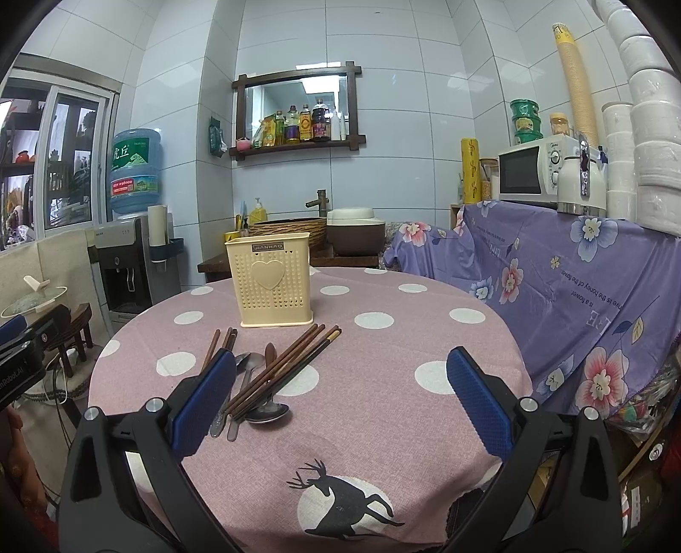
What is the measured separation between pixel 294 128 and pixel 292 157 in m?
0.177

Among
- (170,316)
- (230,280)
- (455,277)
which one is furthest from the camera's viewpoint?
(455,277)

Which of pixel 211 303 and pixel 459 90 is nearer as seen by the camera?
pixel 211 303

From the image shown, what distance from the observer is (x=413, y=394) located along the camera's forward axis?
0.866ft

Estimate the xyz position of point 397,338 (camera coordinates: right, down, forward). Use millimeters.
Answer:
(88, 99, 393)

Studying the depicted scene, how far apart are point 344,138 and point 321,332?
1196 millimetres

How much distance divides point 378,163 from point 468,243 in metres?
0.682

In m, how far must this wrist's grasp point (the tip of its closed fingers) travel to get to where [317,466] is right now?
0.135

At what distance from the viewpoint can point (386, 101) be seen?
126.6 cm

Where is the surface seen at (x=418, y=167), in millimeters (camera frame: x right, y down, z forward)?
(447, -617, 1368)

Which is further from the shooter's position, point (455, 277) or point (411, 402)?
point (455, 277)

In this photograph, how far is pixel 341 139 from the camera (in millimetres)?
1270

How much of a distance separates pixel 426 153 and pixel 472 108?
48.1 centimetres

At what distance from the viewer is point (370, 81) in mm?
1231

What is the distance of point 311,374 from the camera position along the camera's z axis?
312 millimetres

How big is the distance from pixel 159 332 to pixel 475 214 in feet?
4.196

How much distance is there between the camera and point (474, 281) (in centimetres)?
101.7

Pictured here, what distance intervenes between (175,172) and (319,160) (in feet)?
2.556

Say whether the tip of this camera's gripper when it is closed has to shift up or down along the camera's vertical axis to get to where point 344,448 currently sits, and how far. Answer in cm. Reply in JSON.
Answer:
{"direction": "down", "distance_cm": 11.9}

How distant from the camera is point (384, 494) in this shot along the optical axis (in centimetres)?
14.4

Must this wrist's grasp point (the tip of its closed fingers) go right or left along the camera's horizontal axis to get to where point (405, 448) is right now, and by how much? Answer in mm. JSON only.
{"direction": "right", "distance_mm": 57}

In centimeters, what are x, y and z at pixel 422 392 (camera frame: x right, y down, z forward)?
(9.3, 13.4, 26.5)

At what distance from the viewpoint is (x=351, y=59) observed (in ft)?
3.897

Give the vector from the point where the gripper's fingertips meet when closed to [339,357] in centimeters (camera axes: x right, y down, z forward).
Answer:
(-0.2, 7.8, 22.2)

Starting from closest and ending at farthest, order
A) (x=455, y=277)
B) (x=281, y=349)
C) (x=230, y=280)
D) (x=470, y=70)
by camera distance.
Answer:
(x=281, y=349)
(x=230, y=280)
(x=455, y=277)
(x=470, y=70)

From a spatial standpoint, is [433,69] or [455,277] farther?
[433,69]

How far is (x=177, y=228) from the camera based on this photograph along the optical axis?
1077 millimetres
